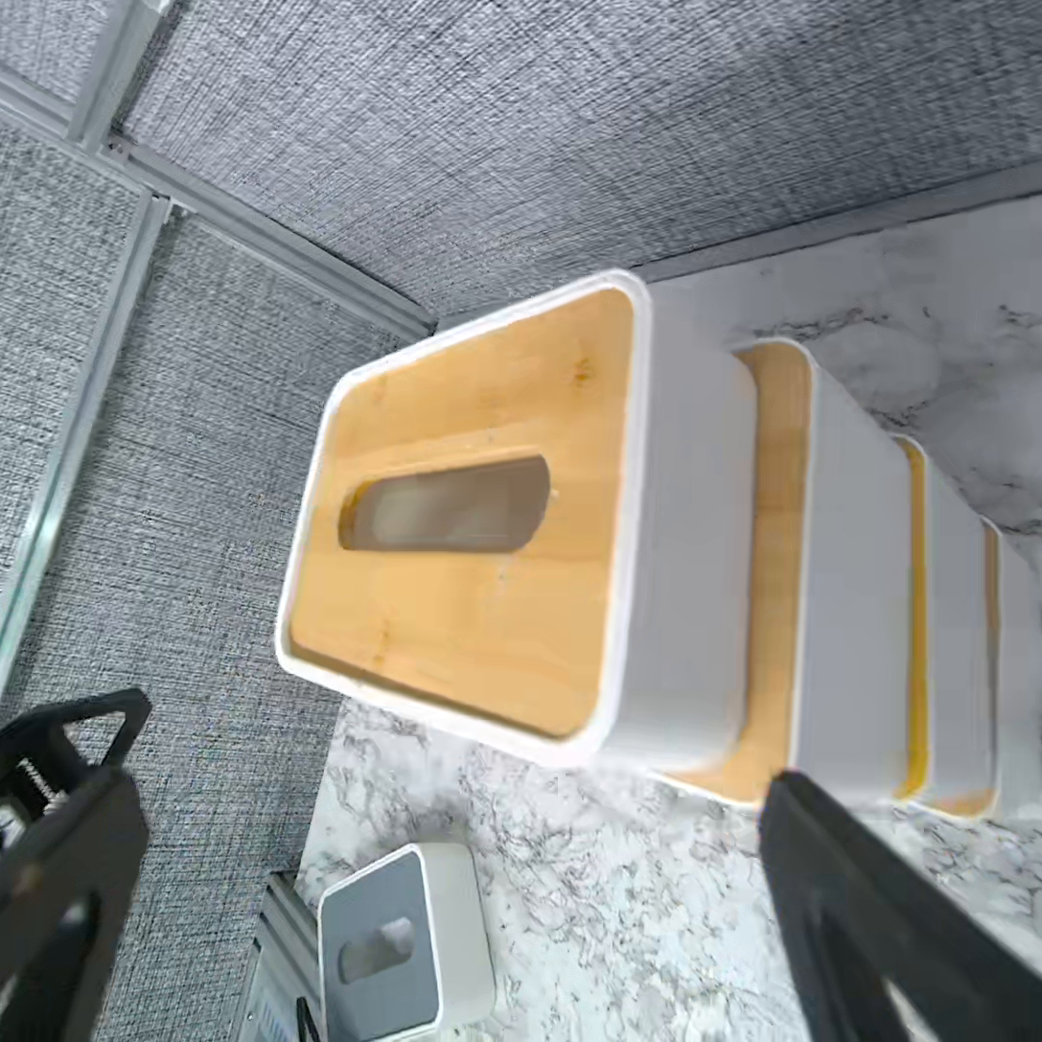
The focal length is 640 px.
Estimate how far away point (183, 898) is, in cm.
79.7
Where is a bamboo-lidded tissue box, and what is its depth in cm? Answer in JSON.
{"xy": [519, 572], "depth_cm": 17.8}
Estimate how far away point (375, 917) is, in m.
0.596
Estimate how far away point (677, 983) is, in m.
0.438
